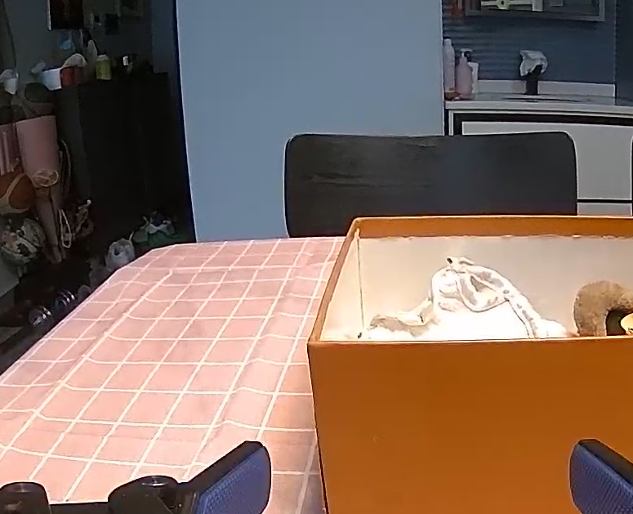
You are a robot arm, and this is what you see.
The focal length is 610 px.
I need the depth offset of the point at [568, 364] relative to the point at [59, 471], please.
-0.13 m
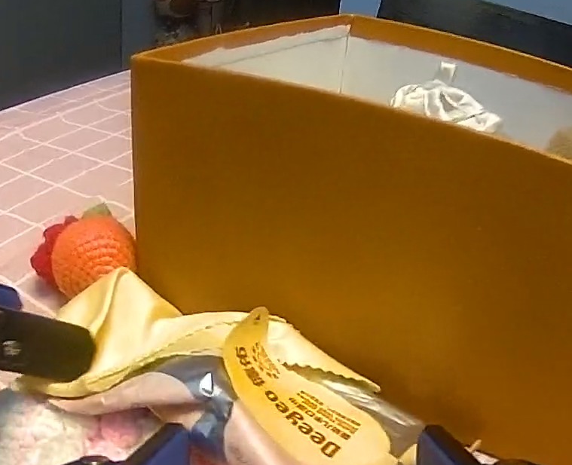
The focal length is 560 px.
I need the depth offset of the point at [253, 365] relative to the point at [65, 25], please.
-2.15 m
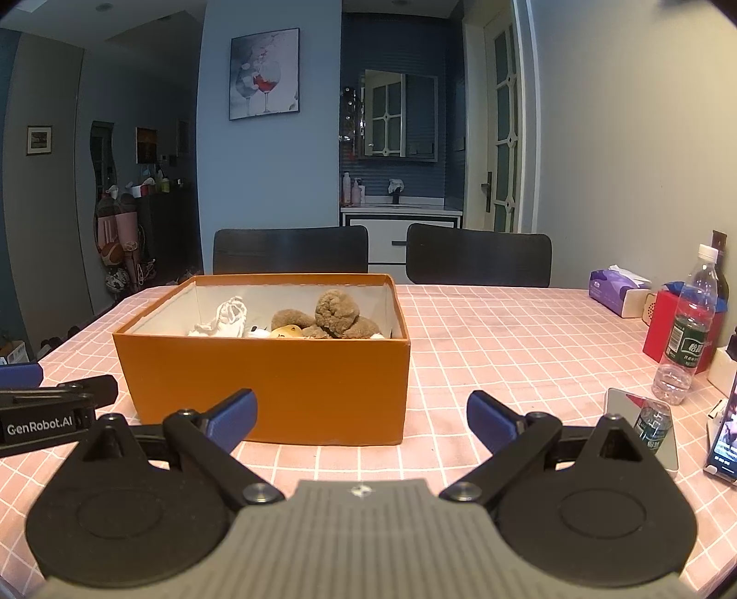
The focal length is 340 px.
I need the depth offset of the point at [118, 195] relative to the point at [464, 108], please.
0.55 m
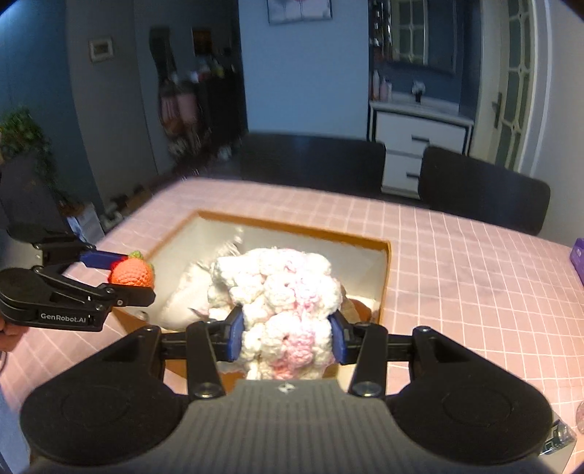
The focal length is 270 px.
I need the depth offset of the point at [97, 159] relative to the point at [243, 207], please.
1.19 m
